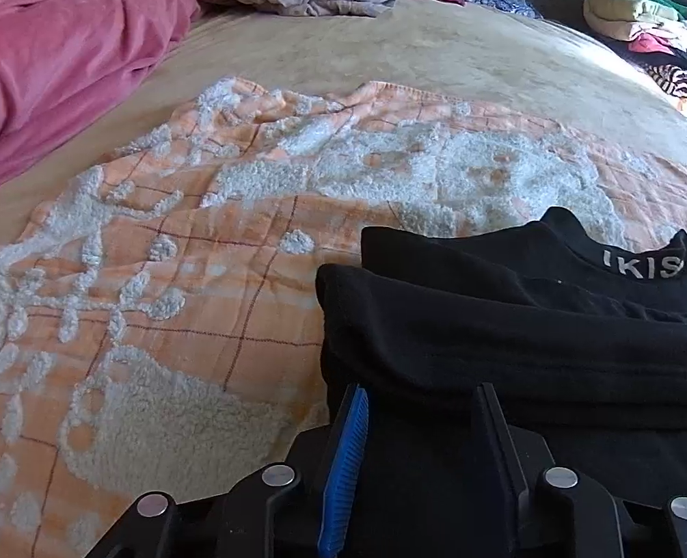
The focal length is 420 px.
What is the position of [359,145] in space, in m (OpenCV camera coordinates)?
(0.012, -0.114, 0.350)

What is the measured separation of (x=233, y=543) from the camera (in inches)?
2.28

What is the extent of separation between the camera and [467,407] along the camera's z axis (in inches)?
5.41

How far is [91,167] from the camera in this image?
0.950 feet

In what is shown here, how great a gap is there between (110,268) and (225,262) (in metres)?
0.075

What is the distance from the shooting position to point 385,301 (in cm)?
15.7

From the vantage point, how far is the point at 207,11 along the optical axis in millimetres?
807

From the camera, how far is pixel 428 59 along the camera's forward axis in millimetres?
606

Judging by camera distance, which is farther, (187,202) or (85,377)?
(187,202)

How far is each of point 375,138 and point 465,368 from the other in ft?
0.875

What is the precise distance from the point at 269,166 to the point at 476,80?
1.338 feet

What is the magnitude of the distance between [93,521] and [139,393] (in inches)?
2.63

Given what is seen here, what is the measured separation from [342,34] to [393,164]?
506 mm

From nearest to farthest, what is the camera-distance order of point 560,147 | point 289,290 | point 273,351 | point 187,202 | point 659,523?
1. point 659,523
2. point 273,351
3. point 289,290
4. point 187,202
5. point 560,147

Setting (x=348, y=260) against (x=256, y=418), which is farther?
(x=348, y=260)

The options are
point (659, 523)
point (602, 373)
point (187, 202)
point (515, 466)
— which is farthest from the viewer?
point (187, 202)

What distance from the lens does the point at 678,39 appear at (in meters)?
0.976

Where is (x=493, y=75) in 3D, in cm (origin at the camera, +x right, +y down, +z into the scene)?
(22.7, -33.2, 59.1)

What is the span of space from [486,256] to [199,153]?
0.238 meters

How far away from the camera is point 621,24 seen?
1.104 meters

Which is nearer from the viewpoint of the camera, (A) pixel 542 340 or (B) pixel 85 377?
(A) pixel 542 340

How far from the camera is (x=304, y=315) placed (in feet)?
0.725

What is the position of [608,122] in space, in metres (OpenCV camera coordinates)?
(0.400, -0.252, 0.528)
